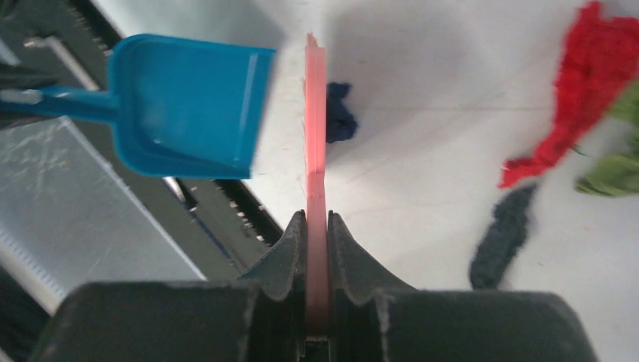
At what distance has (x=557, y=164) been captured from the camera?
0.732 feet

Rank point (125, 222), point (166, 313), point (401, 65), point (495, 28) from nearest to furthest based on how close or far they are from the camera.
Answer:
point (166, 313)
point (495, 28)
point (401, 65)
point (125, 222)

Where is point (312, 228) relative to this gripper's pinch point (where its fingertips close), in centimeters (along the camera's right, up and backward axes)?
(-0.2, 0.0, 3.2)

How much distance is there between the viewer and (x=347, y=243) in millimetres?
106

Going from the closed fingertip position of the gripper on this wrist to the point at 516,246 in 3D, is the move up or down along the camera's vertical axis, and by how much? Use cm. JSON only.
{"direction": "down", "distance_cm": 3.5}

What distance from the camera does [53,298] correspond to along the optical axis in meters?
0.60

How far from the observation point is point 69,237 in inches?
19.23

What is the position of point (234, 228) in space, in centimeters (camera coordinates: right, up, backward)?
(-9.7, -5.2, -36.2)

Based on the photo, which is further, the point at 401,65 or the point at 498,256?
the point at 498,256

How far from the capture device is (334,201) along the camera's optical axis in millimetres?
305

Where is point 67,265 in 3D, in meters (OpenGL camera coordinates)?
(-0.419, -0.139, -0.528)

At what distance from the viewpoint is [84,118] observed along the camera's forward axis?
226mm

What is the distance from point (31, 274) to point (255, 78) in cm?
62.9

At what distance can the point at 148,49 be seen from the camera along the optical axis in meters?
0.23

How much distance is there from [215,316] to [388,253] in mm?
291

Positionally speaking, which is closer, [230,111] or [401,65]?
[401,65]

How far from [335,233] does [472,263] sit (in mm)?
211

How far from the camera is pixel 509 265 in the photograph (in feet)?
0.87

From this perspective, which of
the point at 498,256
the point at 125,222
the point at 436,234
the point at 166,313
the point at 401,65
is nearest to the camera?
the point at 166,313

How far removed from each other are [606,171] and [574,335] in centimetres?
24.1

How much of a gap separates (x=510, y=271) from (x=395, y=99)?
174 mm

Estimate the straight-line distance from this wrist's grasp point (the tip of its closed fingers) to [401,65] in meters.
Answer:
0.14

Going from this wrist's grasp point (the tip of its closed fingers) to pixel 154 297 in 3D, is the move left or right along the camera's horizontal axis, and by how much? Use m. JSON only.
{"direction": "left", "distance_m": 0.016}

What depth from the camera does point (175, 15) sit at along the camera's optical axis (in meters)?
0.28

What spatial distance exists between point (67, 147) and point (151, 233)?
148 millimetres

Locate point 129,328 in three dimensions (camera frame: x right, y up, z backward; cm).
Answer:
(-1.9, -1.4, -3.1)

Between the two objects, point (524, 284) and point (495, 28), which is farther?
point (524, 284)
